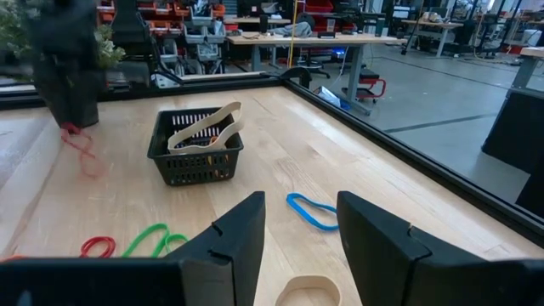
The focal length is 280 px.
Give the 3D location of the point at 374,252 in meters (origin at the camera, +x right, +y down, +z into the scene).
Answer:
(0.028, 0.027, 0.075)

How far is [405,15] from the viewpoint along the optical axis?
16.497 ft

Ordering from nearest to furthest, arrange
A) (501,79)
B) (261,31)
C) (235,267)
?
(235,267) → (261,31) → (501,79)

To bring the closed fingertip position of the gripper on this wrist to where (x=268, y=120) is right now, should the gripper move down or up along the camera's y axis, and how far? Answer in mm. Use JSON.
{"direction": "up", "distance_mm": 90}

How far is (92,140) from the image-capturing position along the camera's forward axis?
0.459 metres

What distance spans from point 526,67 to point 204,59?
236.3 centimetres

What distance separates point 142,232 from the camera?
0.285 meters

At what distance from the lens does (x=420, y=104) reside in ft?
11.008

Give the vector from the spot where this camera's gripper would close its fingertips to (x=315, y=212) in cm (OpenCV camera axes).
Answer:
(3.9, 4.9, 21.4)

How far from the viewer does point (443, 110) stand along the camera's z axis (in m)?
3.191

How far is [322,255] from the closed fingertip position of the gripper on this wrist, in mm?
181

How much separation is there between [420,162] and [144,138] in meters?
0.448

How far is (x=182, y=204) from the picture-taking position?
327mm

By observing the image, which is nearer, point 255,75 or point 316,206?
point 316,206

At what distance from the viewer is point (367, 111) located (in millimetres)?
2989

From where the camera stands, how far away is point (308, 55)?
4.180 meters

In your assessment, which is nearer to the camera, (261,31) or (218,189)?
(218,189)

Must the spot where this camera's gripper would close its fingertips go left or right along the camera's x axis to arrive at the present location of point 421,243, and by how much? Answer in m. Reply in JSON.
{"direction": "right", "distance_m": 0.024}

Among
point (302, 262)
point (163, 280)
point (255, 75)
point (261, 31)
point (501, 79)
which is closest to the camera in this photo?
point (163, 280)

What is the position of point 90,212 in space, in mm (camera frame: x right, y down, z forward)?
(-205, 65, 307)

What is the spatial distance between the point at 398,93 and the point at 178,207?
12.977ft

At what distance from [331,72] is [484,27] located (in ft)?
10.453

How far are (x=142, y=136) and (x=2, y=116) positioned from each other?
305 mm

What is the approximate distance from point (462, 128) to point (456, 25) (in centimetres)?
324.9

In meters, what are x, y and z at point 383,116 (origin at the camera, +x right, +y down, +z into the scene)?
(1.183, -0.406, 2.942)

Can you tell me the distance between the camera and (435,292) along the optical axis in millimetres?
51

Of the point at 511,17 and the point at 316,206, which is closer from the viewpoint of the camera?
the point at 316,206
